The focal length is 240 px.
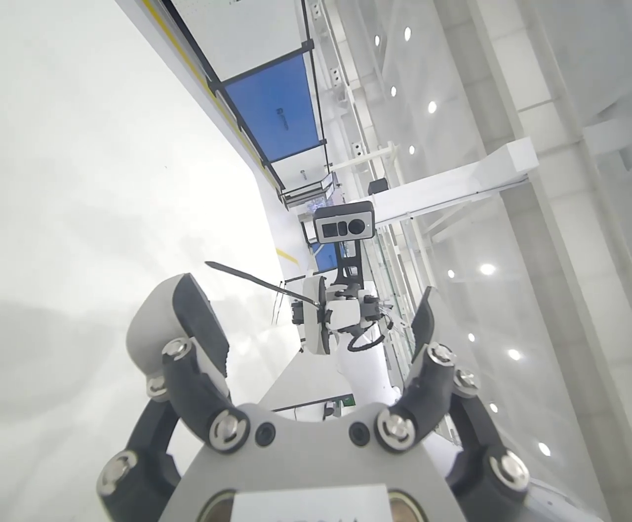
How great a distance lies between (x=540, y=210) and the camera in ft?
9.522

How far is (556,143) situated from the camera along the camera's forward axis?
2673 mm

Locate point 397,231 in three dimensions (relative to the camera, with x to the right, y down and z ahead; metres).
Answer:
(1.971, -1.013, 5.138)

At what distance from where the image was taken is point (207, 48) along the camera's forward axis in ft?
5.720

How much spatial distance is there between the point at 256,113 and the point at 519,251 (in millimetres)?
3889

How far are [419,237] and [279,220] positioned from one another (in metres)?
3.318

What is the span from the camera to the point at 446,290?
4.719m

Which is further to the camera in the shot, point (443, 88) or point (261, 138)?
point (443, 88)

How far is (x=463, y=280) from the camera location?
423.9cm

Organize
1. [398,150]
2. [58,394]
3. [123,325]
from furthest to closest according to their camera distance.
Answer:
1. [398,150]
2. [123,325]
3. [58,394]

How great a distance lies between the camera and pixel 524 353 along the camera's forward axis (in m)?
3.345

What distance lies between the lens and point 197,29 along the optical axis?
1623 millimetres

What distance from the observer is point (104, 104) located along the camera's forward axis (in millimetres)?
223

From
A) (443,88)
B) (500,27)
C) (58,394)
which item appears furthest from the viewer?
(443,88)

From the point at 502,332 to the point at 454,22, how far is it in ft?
15.767

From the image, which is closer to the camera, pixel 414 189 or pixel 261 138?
pixel 261 138

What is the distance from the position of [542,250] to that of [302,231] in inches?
146.87

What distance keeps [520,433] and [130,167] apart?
5.676m

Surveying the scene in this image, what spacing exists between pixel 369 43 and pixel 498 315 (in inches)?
241.01

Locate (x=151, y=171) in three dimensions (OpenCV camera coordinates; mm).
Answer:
(-195, -126, 268)

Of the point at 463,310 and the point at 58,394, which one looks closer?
the point at 58,394

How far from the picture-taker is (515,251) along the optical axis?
3208mm

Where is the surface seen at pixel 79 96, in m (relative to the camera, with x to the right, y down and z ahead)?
(-0.215, -0.165, 0.197)
